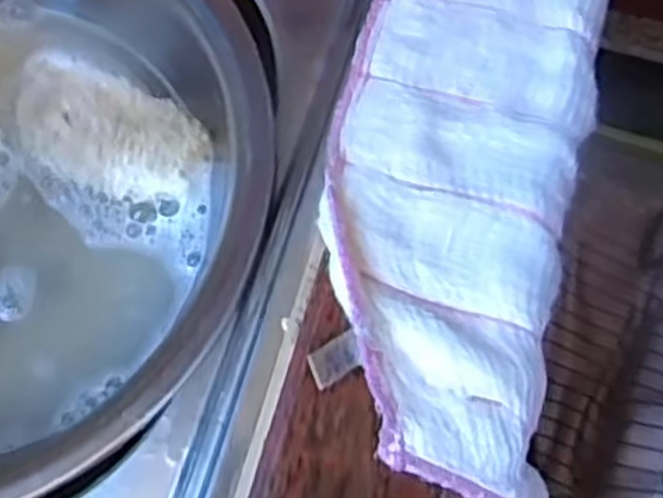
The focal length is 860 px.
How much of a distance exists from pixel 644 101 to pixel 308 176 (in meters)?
0.856

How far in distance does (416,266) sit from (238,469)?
99 mm

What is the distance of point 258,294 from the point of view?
0.342 metres

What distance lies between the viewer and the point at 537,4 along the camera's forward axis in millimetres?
369

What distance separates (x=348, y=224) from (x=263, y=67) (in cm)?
10.3

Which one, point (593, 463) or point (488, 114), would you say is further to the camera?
point (593, 463)

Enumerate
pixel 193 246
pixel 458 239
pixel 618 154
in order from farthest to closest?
pixel 618 154 → pixel 193 246 → pixel 458 239

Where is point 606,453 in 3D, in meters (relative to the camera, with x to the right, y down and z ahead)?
(0.159, 0.118, 0.527)

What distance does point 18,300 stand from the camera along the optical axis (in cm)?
42.0

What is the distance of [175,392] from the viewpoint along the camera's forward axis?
13.42 inches

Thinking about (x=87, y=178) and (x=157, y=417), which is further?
(x=87, y=178)

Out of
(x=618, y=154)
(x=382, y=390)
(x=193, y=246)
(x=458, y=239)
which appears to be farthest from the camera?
(x=618, y=154)

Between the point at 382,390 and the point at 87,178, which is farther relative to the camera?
the point at 87,178

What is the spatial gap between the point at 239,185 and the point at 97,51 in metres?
0.168

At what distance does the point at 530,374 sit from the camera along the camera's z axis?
31.3 centimetres

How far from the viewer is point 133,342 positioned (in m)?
0.417

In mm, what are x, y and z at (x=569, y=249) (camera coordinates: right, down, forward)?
(160, -1, 595)

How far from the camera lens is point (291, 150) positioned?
37.5 cm

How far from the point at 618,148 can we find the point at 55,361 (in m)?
0.835

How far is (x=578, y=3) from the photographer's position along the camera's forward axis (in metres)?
0.366

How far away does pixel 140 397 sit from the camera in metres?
0.338

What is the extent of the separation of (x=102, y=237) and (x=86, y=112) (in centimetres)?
6.9

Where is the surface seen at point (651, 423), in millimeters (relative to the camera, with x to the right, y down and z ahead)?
(160, 86, 455)
